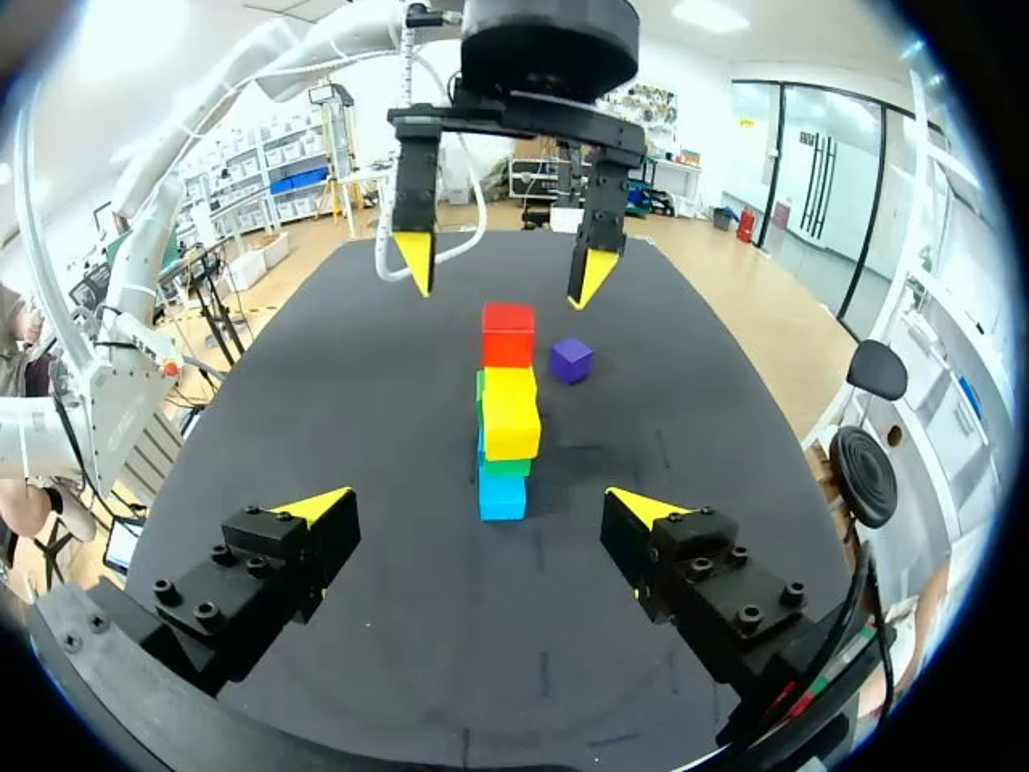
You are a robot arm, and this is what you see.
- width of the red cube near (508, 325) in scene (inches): 1.2
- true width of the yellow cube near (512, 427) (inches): 1.2
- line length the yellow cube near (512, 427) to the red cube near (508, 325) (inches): 2.4
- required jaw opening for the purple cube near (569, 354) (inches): 1.6
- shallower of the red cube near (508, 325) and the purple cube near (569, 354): red cube
